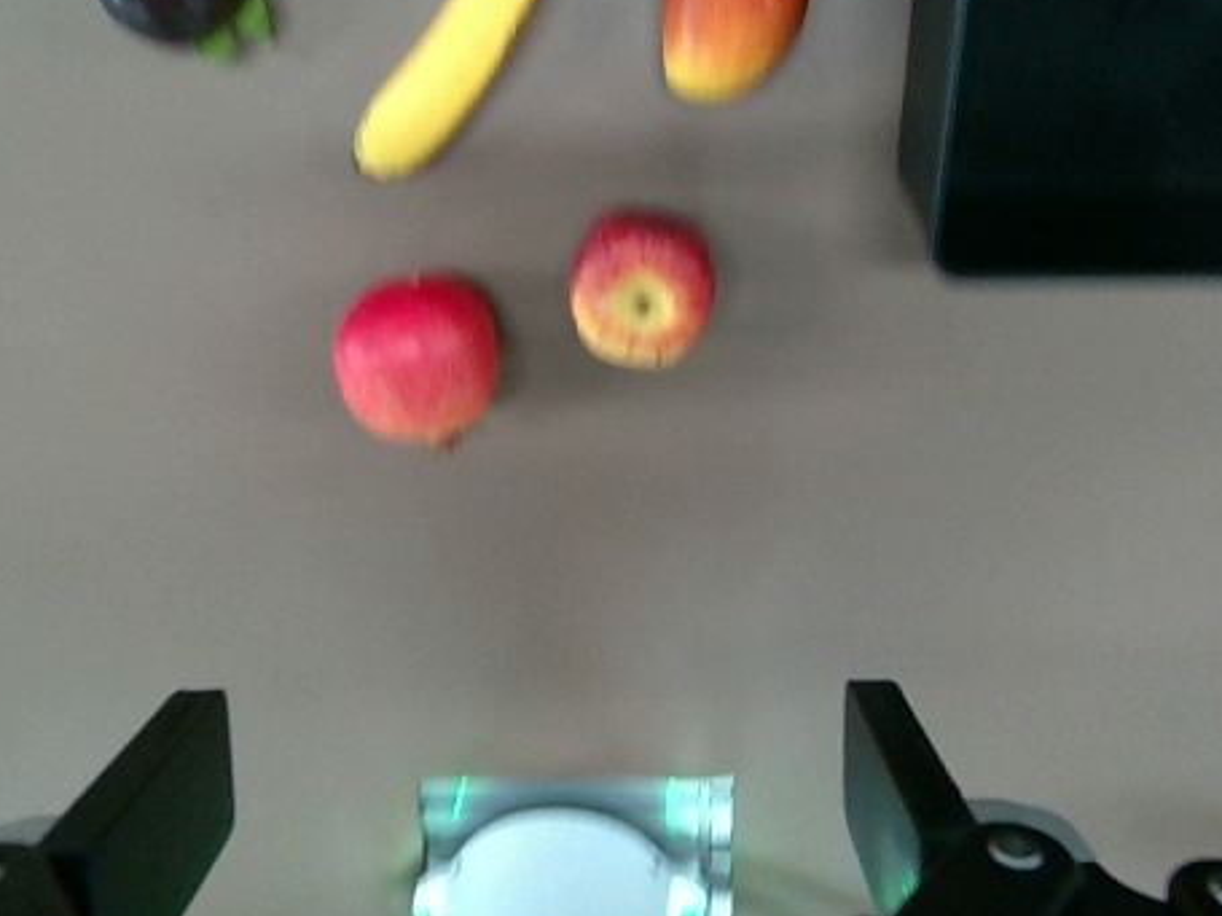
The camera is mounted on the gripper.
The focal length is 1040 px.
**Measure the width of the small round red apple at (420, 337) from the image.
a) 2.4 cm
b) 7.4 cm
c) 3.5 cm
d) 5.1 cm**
b) 7.4 cm

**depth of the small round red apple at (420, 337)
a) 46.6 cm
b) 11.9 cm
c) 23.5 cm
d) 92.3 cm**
a) 46.6 cm

